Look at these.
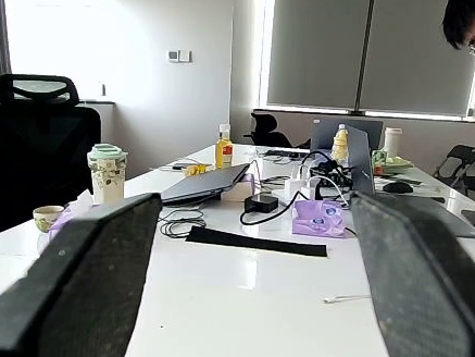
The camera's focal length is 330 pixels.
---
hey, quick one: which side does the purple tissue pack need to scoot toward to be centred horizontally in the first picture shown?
left
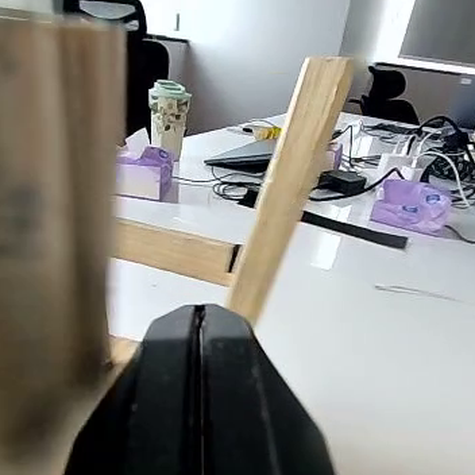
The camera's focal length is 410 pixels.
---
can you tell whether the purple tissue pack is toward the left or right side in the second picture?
right
